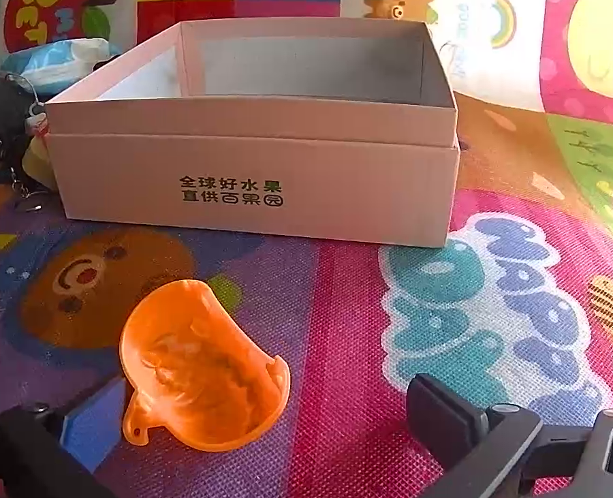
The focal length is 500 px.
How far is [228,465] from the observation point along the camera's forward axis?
0.145 m

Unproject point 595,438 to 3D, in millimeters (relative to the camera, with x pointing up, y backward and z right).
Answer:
(-33, -76, 52)

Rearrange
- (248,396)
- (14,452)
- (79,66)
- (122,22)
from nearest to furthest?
(14,452), (248,396), (79,66), (122,22)

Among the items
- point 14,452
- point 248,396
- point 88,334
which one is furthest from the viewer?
point 88,334

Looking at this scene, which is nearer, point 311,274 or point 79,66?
point 311,274

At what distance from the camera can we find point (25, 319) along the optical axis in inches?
7.70

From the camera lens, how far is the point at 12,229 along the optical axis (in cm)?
25.3

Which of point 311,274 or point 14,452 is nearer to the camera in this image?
point 14,452

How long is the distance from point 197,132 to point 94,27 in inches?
13.20

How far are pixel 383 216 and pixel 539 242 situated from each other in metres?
0.084

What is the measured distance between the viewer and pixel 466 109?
38.9cm

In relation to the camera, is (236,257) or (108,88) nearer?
(236,257)

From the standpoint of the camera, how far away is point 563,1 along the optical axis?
40.8 cm

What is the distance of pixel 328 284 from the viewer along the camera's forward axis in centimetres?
21.5

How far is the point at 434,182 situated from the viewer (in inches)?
8.34

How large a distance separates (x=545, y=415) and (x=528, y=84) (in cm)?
38.6

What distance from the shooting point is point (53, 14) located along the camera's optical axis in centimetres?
44.6

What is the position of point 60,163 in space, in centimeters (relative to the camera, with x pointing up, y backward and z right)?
(4.4, -23.5, -12.4)

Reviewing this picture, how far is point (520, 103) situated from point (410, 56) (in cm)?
14.8

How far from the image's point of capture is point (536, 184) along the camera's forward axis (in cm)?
29.7

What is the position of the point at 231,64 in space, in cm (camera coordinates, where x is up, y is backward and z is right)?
(14.9, -38.7, -5.9)

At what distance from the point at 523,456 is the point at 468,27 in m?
0.447

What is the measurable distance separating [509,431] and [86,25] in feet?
1.703
